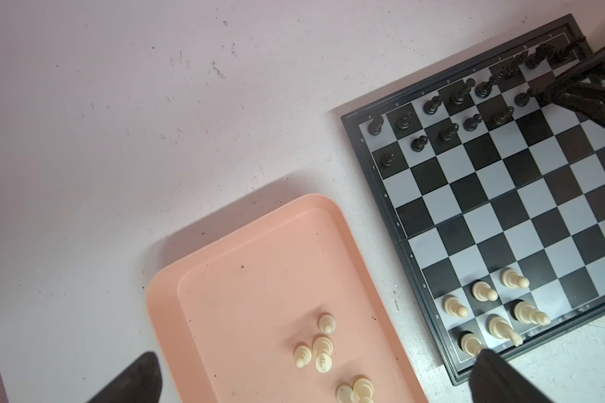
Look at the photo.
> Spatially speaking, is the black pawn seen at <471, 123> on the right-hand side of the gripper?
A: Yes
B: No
A
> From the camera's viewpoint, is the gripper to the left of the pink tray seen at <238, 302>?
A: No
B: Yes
A
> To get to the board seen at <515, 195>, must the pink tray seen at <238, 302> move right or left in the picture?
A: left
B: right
B
